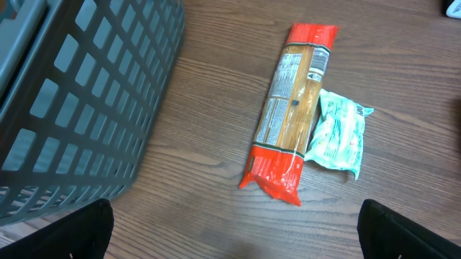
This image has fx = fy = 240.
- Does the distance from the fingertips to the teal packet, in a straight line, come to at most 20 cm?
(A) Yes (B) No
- B
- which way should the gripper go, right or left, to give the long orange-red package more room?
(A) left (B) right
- A
